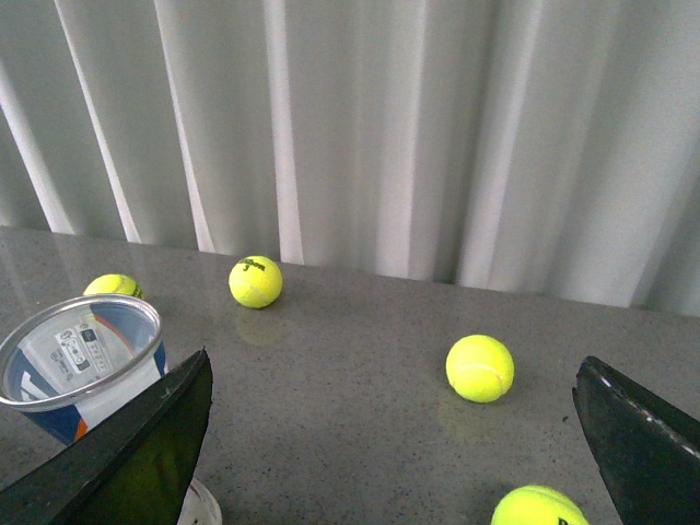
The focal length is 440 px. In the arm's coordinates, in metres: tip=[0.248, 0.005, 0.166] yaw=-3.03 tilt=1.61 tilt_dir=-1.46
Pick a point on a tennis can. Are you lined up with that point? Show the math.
Tennis can: at (82, 368)
Where the gripper would land if lowered straight down: below the picture
Gap right in the picture ~ -0.163 m
Gap up in the picture ~ 0.112 m
Picture right, in the arm's axes = (cos(yaw), sin(yaw)) = (cos(-3.03), sin(-3.03)) = (-0.994, -0.111)
Picture up, in the arm's axes = (-sin(yaw), cos(yaw)) = (0.111, -0.994)
Move = gap right * picture right + gap up * picture up = -0.163 * (-0.994, -0.111) + 0.112 * (0.111, -0.994) = (0.174, -0.093) m
Target = tip + move = (0.248, 0.005) + (0.174, -0.093) = (0.422, -0.088) m
Distance to move = sqrt(0.174**2 + (-0.093)**2) = 0.197 m
Lined up (within 0.02 m)? 0.197 >= 0.02, so no
